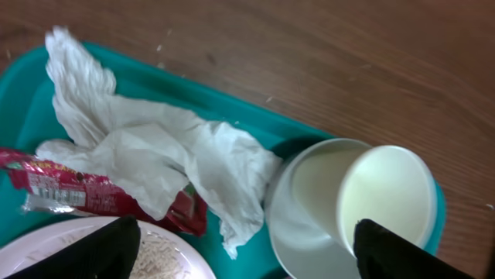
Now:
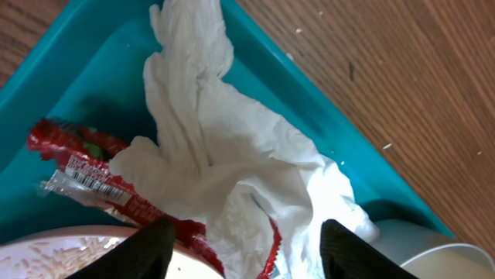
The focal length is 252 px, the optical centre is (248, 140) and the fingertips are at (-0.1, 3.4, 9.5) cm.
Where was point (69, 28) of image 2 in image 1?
[4, 98]
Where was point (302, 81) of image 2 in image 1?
[175, 79]
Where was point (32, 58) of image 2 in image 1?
out of view
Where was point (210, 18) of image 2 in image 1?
[81, 59]
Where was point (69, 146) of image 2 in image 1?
[24, 165]
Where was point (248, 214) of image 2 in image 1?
[147, 163]
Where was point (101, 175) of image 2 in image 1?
[53, 181]
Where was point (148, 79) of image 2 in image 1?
[55, 106]
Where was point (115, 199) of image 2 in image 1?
[76, 202]
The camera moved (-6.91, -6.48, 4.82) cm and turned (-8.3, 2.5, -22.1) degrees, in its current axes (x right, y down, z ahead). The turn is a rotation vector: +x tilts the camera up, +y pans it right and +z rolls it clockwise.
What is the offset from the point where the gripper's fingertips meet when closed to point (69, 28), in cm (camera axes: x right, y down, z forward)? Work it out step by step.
Same point in image 1: (4, 98)
Lens distortion: small
Without the rotation = (4, 98) rotated by (8.3, -2.5, 22.1) degrees = (10, -45)
Shift in y = -45 - 28 = -73 px
Pixels from centre = -45 - 140 = -185 px
Depth = (focal length * move down - pixels from centre * move ahead) / shift = (252 * (-6.48) - (-185) * 4.82) / (-73) = (-1632.96 - (-891.7)) / (-73) = -741.26 / (-73) = 10.2 cm
Right of the camera = (x - centre x) * depth / focal length = (69 - 248) * 10.2 / 252 = -7.2 cm
Down from the camera = (y - centre y) * depth / focal length = (28 - 140) * 10.2 / 252 = -4.5 cm
From the fingertips = (right, down, depth) - fingertips = (-7.2, -4.5, 10.2) - (-0.1, 3.4, 9.5) = (-7.1, -7.9, 0.7) cm
If I closed now, would that point be between the fingertips? no
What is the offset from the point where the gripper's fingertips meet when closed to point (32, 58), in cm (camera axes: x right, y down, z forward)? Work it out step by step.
Same point in image 1: out of view, so can't triangulate
Depth ≈ 9.8 cm
Right of the camera = (x - centre x) * depth / focal length = (32 - 248) * 9.8 / 252 = -8.4 cm
Down from the camera = (y - centre y) * depth / focal length = (58 - 140) * 9.8 / 252 = -3.2 cm
From the fingertips = (right, down, depth) - fingertips = (-8.4, -3.2, 9.8) - (-0.1, 3.4, 9.5) = (-8.3, -6.6, 0.3) cm
If I closed now, would that point be between the fingertips? no
